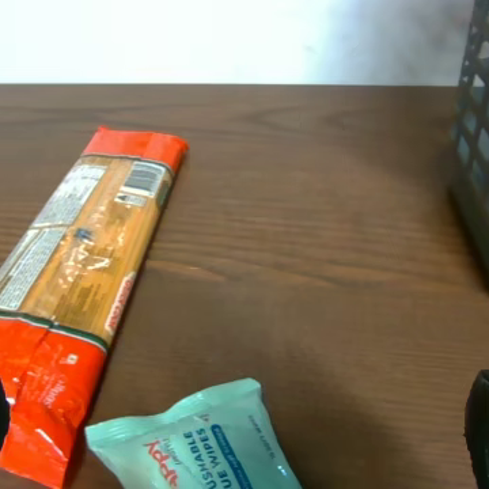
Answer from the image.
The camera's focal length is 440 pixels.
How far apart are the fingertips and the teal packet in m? around 0.097 m
